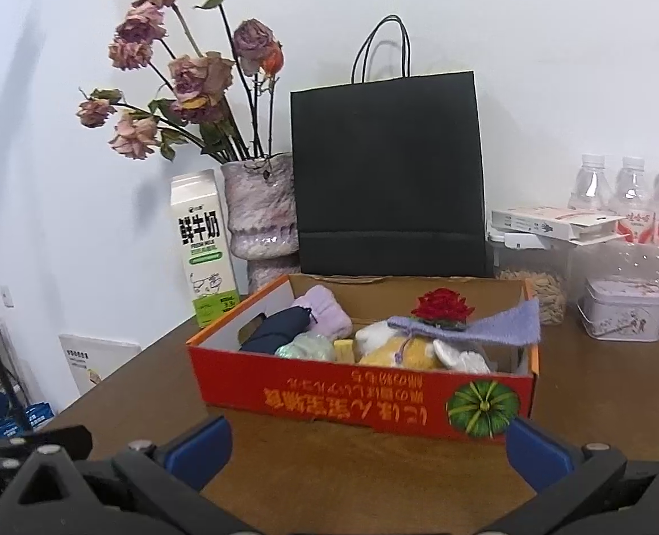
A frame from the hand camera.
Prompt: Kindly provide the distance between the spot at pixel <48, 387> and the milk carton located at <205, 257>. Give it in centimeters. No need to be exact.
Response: 126 centimeters

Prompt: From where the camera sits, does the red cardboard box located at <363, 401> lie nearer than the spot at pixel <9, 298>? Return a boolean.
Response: true

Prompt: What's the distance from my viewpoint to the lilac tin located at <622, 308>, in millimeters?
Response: 422 millimeters

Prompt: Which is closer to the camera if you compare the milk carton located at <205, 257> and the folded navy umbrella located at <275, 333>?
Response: the folded navy umbrella

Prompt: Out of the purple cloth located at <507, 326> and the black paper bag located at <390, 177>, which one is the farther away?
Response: the black paper bag

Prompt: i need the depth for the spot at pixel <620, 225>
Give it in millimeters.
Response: 467 millimeters

